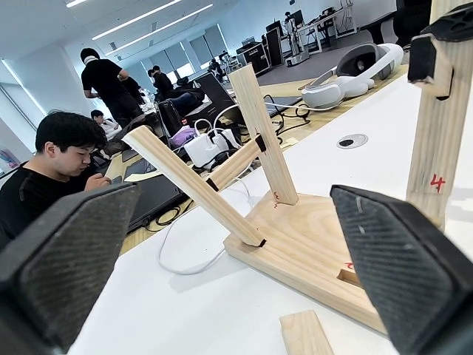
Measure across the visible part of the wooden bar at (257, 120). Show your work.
Physical span ≈ 20.3 cm
Edges: (239, 69), (287, 203)
Apparent span = √((287 − 239)² + (203 − 69)²) = 142 px
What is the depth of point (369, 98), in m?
0.628
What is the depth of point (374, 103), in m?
0.590
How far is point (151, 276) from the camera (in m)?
0.415
